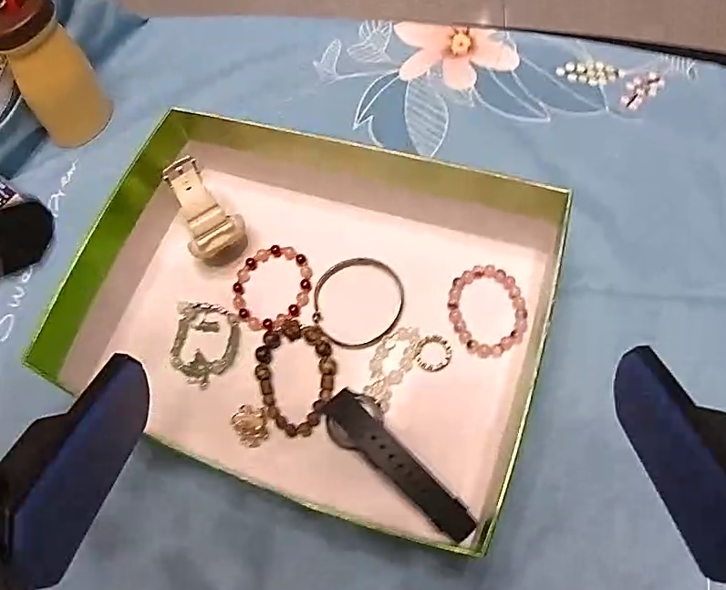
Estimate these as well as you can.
direct distance the black watch at pixel x=399, y=464–the cream watch at pixel x=205, y=218: 191 millimeters
direct distance the point at x=202, y=419–the point at x=421, y=527: 150 millimeters
direct distance the green-rimmed tray at pixel x=127, y=222–the brown lid at pixel x=25, y=20: 190 millimeters
